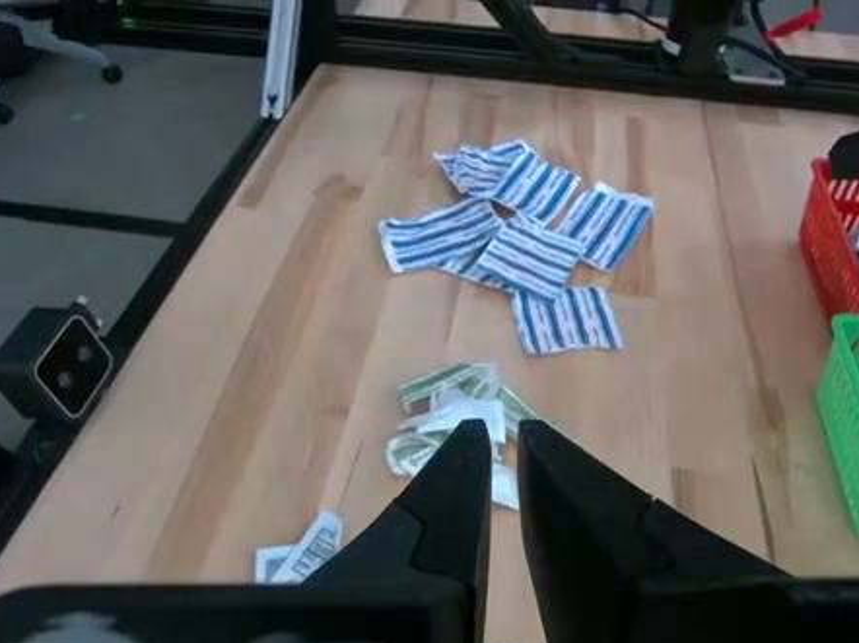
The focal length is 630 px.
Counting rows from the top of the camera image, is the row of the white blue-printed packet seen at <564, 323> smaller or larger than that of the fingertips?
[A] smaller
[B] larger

[A] smaller

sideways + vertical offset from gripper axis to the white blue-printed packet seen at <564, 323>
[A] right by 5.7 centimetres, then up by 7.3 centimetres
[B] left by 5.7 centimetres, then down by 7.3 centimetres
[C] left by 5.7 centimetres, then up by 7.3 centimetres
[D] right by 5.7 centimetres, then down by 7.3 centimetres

[D] right by 5.7 centimetres, then down by 7.3 centimetres

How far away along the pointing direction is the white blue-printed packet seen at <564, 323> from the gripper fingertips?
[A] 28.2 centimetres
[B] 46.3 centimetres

[A] 28.2 centimetres

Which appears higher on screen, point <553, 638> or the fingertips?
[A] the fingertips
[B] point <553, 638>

[A] the fingertips

